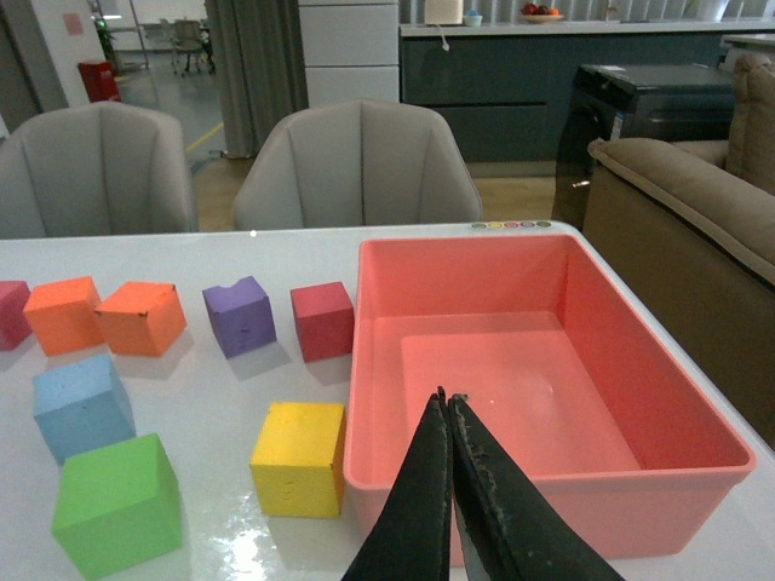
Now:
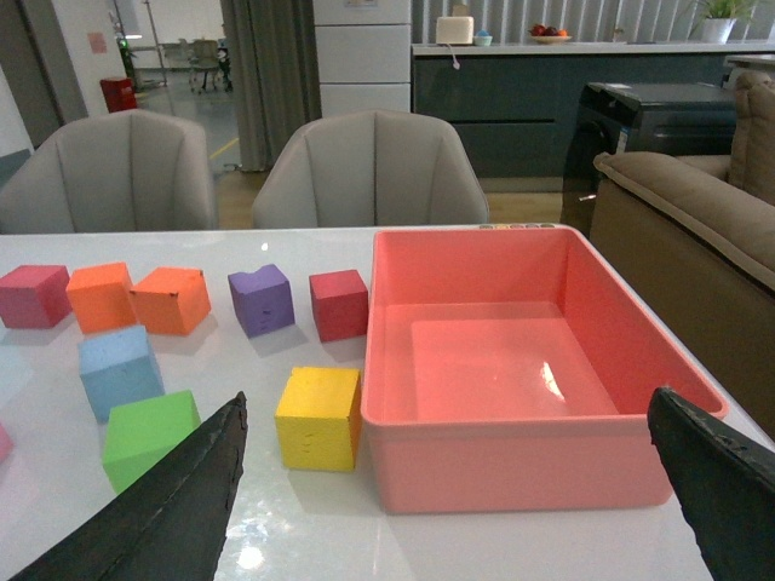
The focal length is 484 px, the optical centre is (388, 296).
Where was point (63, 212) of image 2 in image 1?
[32, 213]
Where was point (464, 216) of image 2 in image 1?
[455, 212]
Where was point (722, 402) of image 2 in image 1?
[748, 451]
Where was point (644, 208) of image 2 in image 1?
[640, 197]
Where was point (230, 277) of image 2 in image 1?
[205, 293]
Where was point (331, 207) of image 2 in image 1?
[316, 204]
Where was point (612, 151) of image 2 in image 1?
[606, 137]
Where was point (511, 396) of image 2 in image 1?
[510, 423]
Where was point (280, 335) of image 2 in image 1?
[260, 355]
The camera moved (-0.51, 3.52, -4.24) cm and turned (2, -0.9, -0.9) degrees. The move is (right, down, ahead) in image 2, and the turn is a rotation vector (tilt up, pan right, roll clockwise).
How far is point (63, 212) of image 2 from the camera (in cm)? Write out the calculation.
Same point in image 1: (32, 213)
Lens distortion: small
Without the rotation = (32, 213) rotated by (-2, 0.9, 0.9) degrees = (47, 226)
Shift in x = 47 − 63 = -16 px
Pixels from centre = 47 − 388 = -341 px
Depth = (focal length × move right − pixels from centre × move ahead) ÷ shift = (484 × (-0.51) − (-341) × (-4.24)) ÷ (-16) = (-246.84 − 1445.84) ÷ (-16) = -1692.68 ÷ (-16) = 105.8 cm
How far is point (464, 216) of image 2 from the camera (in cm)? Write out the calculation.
Same point in image 1: (455, 212)
Lens distortion: small
Without the rotation = (455, 212) rotated by (-2, 0.9, 0.9) degrees = (464, 230)
Shift in y = 230 − 216 = 14 px
Pixels from centre = 230 − 296 = -66 px
Depth = (focal length × move down − pixels from centre × move ahead) ÷ shift = (484 × 3.52 − (-66) × (-4.24)) ÷ 14 = (1703.68 − 279.84) ÷ 14 = 1423.84 ÷ 14 = 101.7 cm
